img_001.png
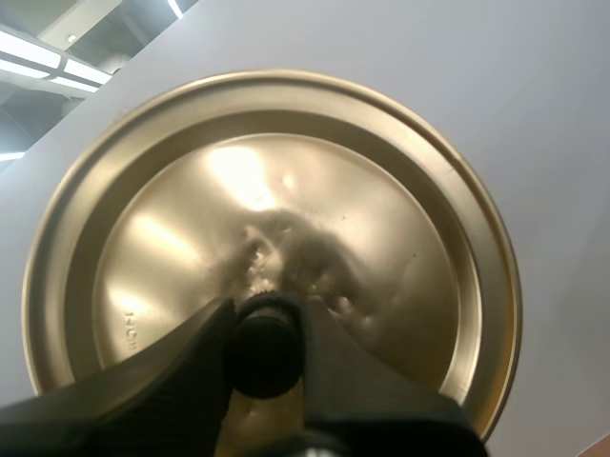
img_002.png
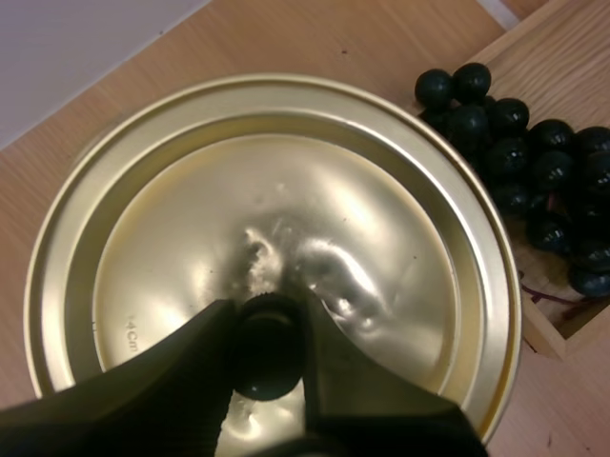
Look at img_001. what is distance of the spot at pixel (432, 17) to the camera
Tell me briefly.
0.386 m or so.
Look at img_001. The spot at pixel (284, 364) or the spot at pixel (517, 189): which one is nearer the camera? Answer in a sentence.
I'd say the spot at pixel (284, 364).
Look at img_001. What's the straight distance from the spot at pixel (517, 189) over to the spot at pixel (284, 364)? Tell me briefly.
Just about 0.415 m.
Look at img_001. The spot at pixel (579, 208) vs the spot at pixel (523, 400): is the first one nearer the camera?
Yes
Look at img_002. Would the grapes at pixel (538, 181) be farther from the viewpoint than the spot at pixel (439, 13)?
No
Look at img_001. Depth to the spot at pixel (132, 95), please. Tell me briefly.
About 0.390 m from the camera.
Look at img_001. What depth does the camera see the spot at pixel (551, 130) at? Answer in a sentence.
Its depth is about 0.416 m.
